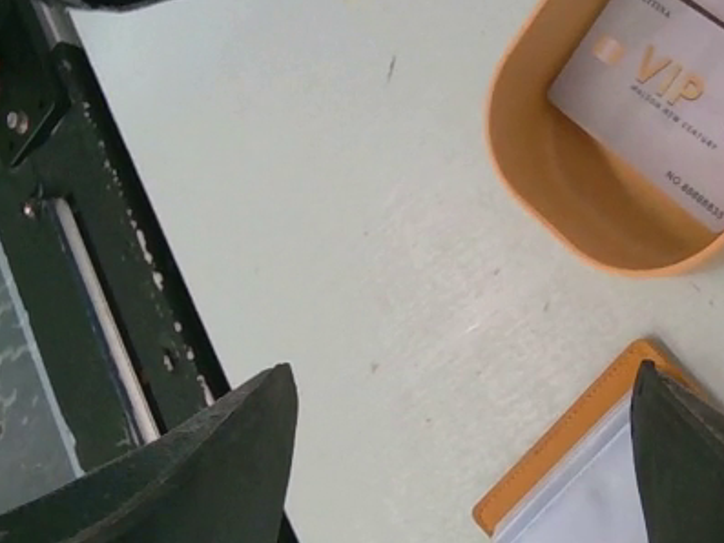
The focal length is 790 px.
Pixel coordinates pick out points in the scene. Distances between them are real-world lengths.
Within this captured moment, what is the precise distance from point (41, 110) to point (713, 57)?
0.408 m

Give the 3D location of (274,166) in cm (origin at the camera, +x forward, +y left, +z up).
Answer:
(40.0, 4.2, 5.1)

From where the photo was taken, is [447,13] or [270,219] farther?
[270,219]

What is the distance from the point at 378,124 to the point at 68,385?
0.876ft

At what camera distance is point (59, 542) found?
0.075 meters

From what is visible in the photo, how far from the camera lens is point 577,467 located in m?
0.278

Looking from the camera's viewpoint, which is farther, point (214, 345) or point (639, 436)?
point (214, 345)

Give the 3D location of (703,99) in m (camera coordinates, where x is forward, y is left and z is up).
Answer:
(0.253, -0.115, 0.058)

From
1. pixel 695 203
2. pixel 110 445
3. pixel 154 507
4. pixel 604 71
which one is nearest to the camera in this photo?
pixel 154 507

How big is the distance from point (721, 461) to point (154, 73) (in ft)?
1.386

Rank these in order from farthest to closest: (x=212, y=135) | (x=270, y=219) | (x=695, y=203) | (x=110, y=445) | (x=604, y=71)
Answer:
(x=110, y=445) > (x=212, y=135) > (x=270, y=219) > (x=604, y=71) > (x=695, y=203)

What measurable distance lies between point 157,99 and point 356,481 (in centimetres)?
24.1

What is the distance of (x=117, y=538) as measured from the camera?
77 millimetres

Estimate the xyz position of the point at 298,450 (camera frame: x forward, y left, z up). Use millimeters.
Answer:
(386, 30, -87)

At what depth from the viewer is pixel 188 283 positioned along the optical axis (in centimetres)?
43.9

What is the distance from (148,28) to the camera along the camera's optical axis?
46.5cm

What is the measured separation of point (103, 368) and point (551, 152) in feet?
1.007

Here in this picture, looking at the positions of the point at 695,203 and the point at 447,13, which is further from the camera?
the point at 447,13

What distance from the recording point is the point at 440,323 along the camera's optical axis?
335mm

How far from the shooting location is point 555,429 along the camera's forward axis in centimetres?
29.3

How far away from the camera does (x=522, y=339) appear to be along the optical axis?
31.0cm

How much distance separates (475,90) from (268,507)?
23.6cm

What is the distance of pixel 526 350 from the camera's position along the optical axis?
1.013 feet
